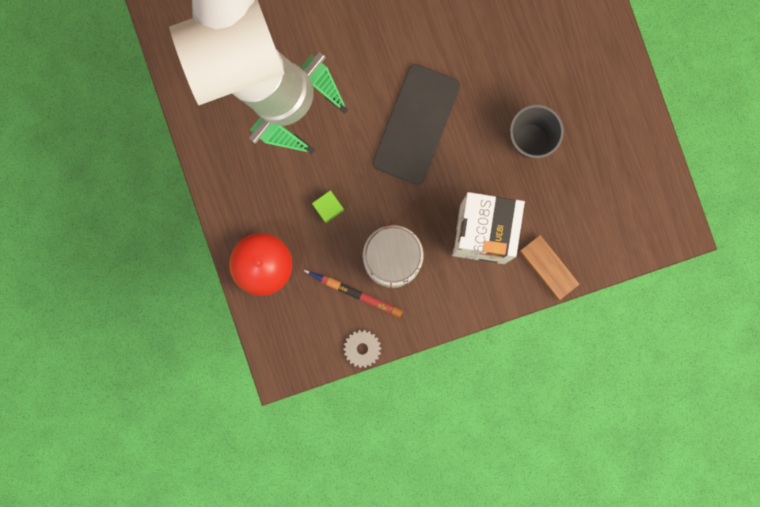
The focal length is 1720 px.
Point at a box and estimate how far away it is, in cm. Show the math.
Location: (488, 228)
Edges: (458, 223), (519, 233)
Size in pixels = sqrt((519 - 458)**2 + (233 - 223)**2) = 62 px
Actual size ~ 7.6 cm
Depth = focal length * actual size / size in pixels = 1720 * 7.6 / 62 = 210.8 cm
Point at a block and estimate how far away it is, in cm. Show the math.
Location: (549, 268)
Edges: (529, 243), (568, 292)
Size in pixels = sqrt((568 - 529)**2 + (292 - 243)**2) = 63 px
Actual size ~ 8.4 cm
Depth = focal length * actual size / size in pixels = 1720 * 8.4 / 63 = 229.3 cm
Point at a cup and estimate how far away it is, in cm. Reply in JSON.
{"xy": [536, 131], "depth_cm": 233.5}
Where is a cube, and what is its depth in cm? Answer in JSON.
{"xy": [328, 207], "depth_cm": 230.3}
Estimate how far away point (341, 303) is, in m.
2.327
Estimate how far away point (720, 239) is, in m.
2.964
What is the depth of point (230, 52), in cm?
181.1
